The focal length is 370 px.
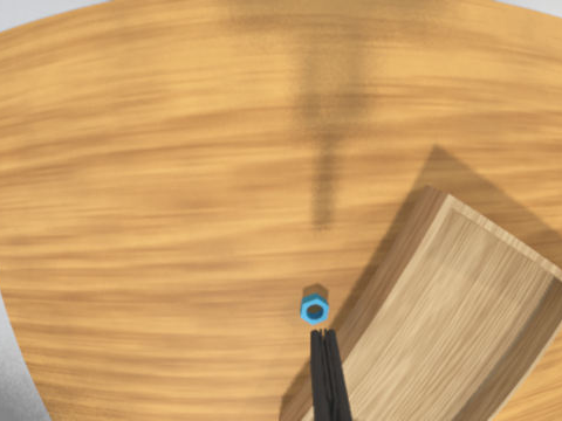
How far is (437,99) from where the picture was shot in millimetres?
156

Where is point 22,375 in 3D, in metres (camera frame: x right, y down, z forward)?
(-0.177, 0.112, 0.189)

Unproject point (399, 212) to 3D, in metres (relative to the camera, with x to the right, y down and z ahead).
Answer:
(0.056, 0.001, 0.168)

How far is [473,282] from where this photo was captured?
175mm

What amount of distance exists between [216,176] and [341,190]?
57 mm

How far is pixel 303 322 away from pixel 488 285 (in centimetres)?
10.3

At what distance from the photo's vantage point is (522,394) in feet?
0.661

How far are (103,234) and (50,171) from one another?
0.140 feet

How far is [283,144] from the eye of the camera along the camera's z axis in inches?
6.29

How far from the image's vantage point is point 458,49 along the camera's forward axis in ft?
0.493

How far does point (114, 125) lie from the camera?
0.156 meters

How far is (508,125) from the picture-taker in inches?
6.26

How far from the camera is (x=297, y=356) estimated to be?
18.4cm

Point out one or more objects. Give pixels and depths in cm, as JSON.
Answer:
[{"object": "nut", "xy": [316, 316], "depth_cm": 17.5}, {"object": "tray", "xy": [447, 321], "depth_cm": 17.9}]

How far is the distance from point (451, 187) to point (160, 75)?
0.482 ft
